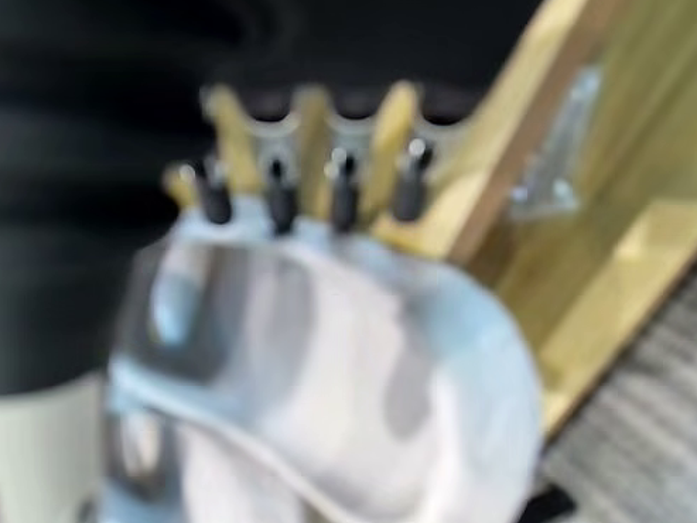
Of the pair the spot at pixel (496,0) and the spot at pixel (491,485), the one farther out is the spot at pixel (491,485).
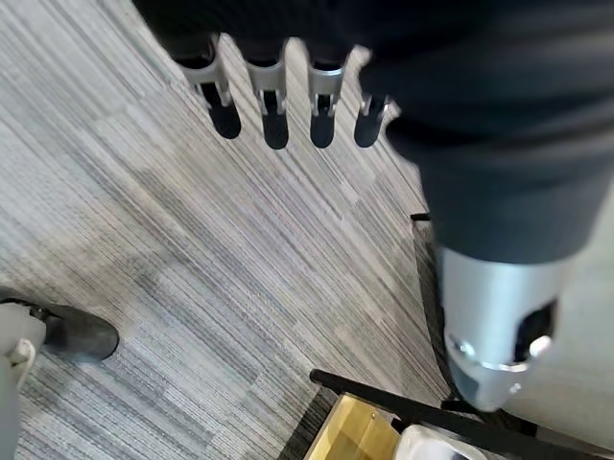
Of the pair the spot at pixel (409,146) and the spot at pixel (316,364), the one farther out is the spot at pixel (316,364).
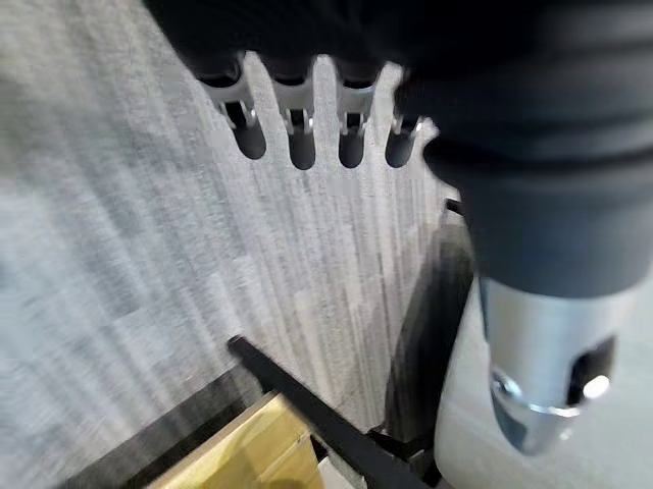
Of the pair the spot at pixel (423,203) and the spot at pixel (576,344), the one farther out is the spot at pixel (423,203).
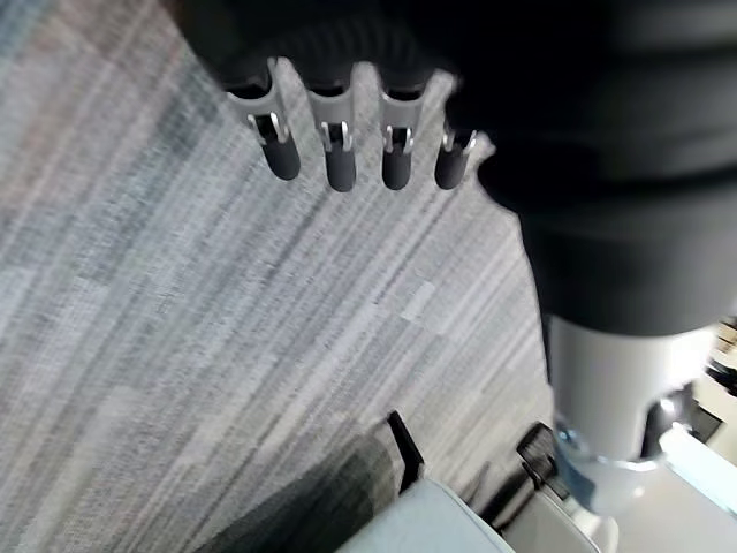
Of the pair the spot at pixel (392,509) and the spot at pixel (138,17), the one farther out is the spot at pixel (392,509).
